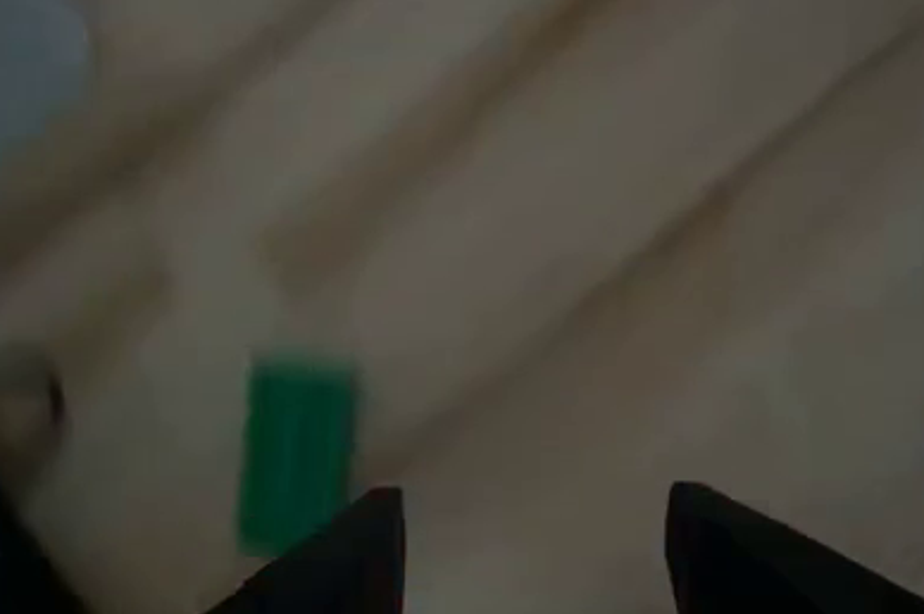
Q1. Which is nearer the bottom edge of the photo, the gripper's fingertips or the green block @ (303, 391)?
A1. the gripper's fingertips

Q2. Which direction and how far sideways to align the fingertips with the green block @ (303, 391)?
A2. 7 cm to the left

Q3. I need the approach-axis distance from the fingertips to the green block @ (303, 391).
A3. 14 cm

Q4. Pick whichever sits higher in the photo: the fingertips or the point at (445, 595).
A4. the fingertips

